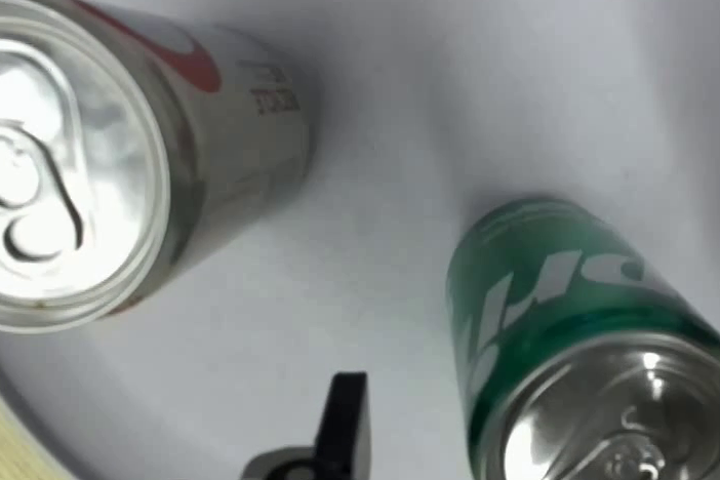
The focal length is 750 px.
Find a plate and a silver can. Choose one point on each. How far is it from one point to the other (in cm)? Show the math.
Plate: at (608, 79), depth ≈ 21.4 cm
Silver can: at (75, 133), depth ≈ 12.0 cm
Gap in the image plane ≈ 11.4 cm
Depth gap = 21.4 - 12.0 = 9.4 cm
Distance = √(gap in the image plane² + depth gap²) = √(11.4² + 9.4²) = 14.8 cm
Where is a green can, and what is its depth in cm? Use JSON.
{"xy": [616, 415], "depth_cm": 13.1}
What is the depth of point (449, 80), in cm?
21.6
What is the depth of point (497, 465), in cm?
13.5
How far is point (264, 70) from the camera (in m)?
0.190
